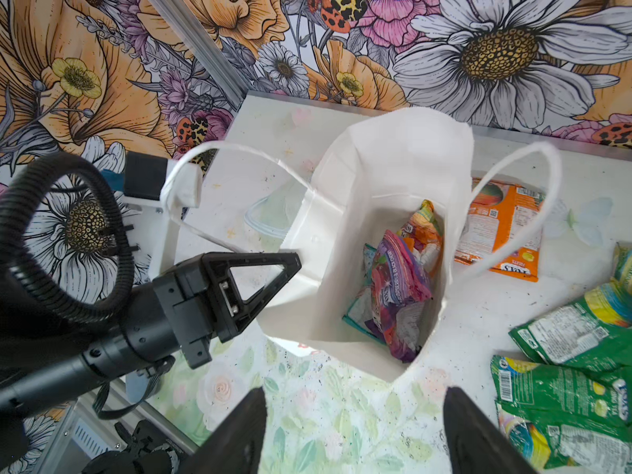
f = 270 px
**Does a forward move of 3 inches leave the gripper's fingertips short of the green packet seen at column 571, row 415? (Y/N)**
Y.

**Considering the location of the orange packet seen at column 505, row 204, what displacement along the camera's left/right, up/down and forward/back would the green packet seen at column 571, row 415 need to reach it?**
Left: 1.3 inches / up: 10.4 inches / forward: 3.5 inches.

